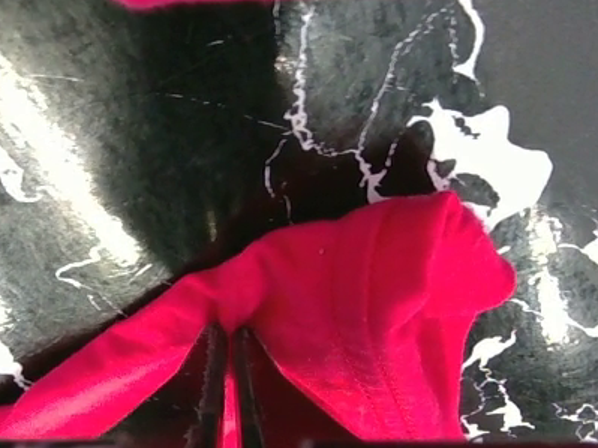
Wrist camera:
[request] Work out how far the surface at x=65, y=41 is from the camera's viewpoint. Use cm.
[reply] 10.1 cm
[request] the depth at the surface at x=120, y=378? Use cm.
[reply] 13.5 cm
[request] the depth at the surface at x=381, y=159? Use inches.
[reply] 5.0 in
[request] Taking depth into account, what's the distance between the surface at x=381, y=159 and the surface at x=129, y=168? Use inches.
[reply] 2.1 in
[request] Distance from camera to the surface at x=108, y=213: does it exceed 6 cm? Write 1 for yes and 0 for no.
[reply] 1
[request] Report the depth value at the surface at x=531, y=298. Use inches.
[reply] 6.4 in
